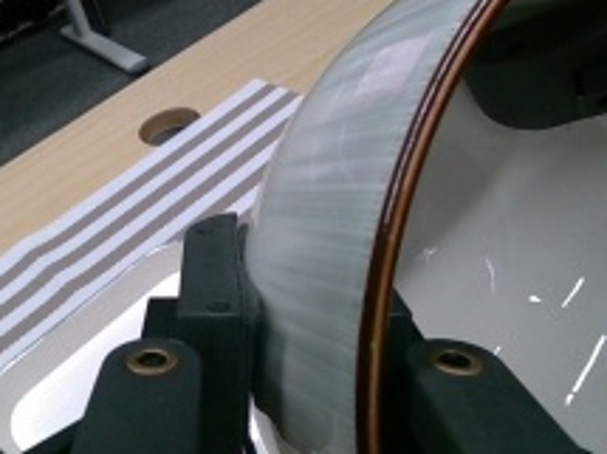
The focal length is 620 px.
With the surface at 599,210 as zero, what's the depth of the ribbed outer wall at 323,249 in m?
-0.087 m
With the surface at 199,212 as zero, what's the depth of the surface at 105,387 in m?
-0.325 m
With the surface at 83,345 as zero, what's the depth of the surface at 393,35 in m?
-0.232 m
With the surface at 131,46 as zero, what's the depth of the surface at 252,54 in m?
-1.493 m
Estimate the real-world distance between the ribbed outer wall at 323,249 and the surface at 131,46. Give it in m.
2.128 m
